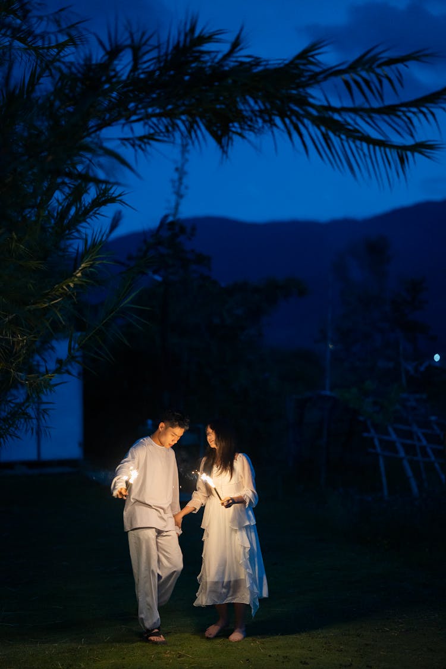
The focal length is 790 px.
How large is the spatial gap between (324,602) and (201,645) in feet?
6.48

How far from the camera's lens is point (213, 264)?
1923 centimetres

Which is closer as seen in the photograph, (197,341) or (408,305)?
(197,341)

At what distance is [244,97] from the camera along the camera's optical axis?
3840 millimetres

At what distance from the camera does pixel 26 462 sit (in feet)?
56.4

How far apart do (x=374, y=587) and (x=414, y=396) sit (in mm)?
9464

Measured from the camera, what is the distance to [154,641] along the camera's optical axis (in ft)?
18.1

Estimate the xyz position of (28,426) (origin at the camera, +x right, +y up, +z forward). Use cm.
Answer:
(-130, -62, 534)

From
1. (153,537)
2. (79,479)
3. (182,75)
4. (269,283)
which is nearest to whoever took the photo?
(182,75)

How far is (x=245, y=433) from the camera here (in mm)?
19094

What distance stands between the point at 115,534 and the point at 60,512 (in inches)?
81.3

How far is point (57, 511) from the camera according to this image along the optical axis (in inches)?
492

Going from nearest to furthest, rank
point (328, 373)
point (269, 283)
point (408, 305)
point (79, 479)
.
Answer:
1. point (79, 479)
2. point (269, 283)
3. point (328, 373)
4. point (408, 305)

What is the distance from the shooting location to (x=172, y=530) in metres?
5.86

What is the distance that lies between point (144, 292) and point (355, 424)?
5975 millimetres

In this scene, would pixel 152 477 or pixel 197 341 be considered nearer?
pixel 152 477

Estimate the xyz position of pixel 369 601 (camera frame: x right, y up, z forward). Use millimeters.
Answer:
(1323, -2410, 7176)

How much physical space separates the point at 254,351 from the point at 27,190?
15.7 metres

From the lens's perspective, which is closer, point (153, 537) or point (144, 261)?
point (144, 261)

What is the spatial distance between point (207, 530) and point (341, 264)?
4480 cm

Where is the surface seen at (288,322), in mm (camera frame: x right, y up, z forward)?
(5155, 942, 62938)

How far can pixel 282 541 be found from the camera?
10.5 meters

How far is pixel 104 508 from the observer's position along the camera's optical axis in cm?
1288
